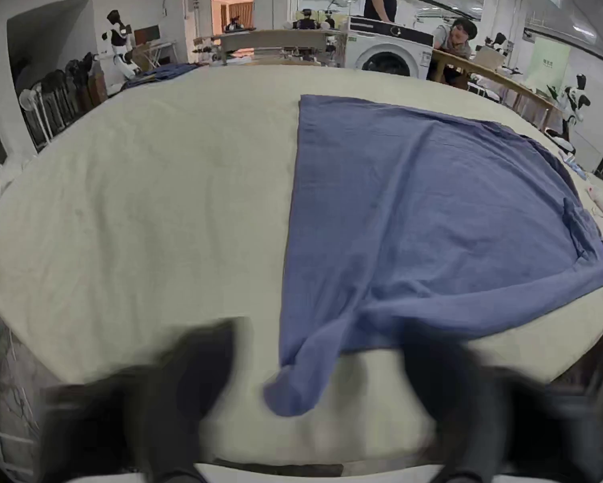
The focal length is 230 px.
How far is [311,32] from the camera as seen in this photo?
0.97 m

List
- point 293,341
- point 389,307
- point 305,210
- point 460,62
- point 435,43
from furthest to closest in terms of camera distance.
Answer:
point 435,43 → point 460,62 → point 305,210 → point 293,341 → point 389,307

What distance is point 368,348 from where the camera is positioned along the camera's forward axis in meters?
0.11

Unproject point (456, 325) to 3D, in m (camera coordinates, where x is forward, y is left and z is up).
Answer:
(0.103, -0.085, -0.049)

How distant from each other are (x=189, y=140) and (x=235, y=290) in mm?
256

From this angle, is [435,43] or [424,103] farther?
[435,43]

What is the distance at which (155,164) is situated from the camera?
0.828ft

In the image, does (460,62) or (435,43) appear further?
(435,43)

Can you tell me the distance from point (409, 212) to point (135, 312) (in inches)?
9.95

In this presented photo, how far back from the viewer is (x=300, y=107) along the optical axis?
0.36 metres

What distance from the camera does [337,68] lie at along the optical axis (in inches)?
30.03

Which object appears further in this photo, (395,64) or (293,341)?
(395,64)

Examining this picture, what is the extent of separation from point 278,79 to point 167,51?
555.5 centimetres

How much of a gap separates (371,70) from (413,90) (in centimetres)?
81.8

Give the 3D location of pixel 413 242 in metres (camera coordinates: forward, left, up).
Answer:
(0.181, -0.097, -0.002)

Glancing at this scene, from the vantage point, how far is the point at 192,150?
0.27 metres

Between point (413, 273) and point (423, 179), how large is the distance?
0.14 metres

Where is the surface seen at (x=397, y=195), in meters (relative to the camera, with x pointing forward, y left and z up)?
(0.218, -0.099, 0.046)

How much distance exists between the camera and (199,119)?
34.2 centimetres

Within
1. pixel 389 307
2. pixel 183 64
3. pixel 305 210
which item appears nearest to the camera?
pixel 389 307

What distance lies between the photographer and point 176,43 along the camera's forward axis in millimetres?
3410

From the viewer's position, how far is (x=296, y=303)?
0.496ft
